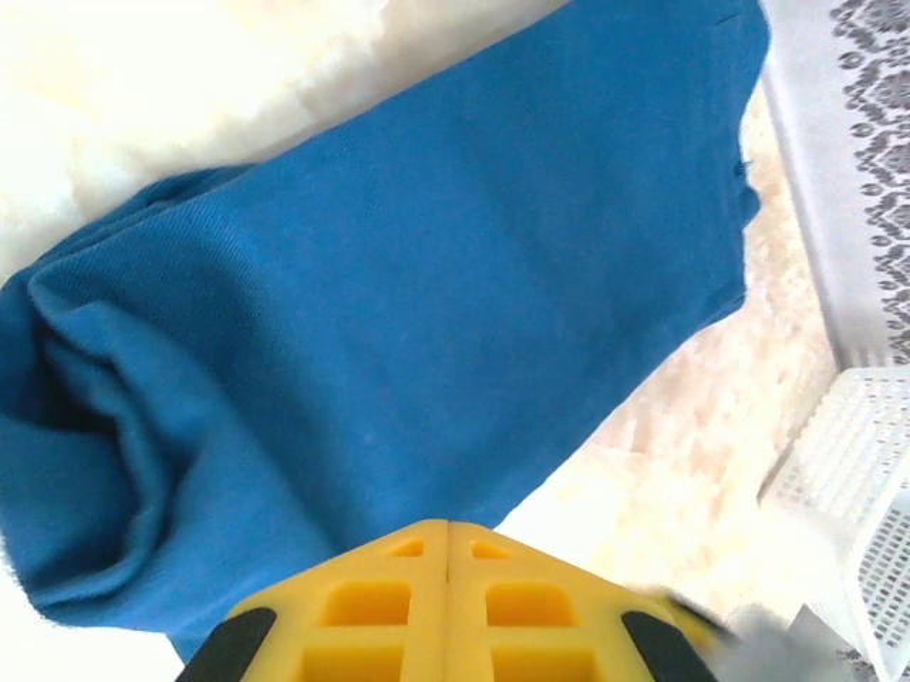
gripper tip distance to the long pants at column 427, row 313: 7.7 inches.
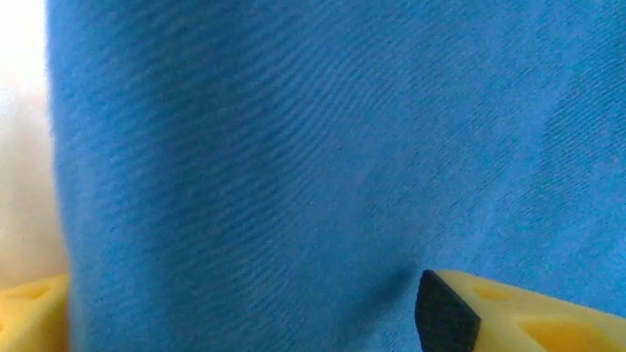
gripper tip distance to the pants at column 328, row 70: 1.9 inches.
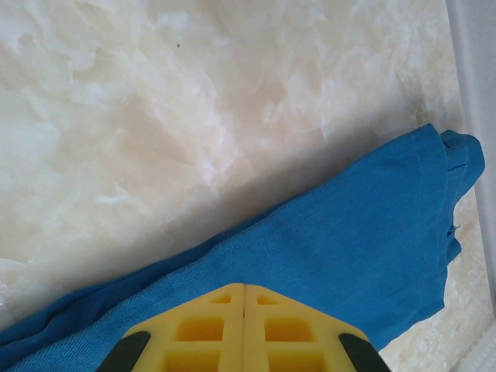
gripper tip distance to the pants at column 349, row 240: 6.4 inches.
